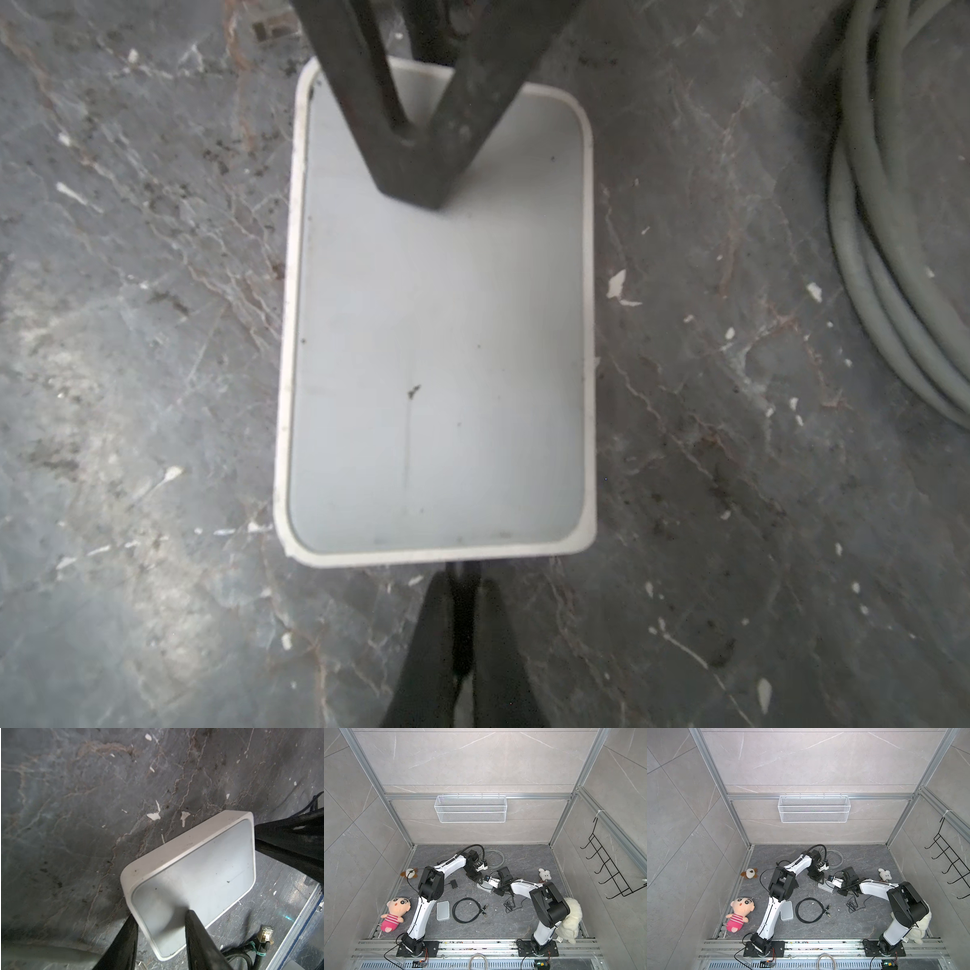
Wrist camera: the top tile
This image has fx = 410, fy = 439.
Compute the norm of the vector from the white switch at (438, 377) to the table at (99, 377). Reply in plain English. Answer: Roughly 81mm in a straight line.
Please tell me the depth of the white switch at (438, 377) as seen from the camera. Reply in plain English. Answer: The white switch at (438, 377) sits about 88mm away.
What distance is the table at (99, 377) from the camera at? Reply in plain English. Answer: 92mm, roughly.
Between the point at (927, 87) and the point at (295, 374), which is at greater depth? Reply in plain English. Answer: The point at (927, 87) is farther.
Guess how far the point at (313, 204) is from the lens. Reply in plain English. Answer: The point at (313, 204) sits about 85mm away.
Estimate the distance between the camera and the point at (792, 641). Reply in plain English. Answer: Close to 133mm.
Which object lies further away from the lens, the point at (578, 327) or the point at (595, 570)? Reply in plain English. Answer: the point at (595, 570)
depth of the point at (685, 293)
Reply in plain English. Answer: It's roughly 133mm from the lens.
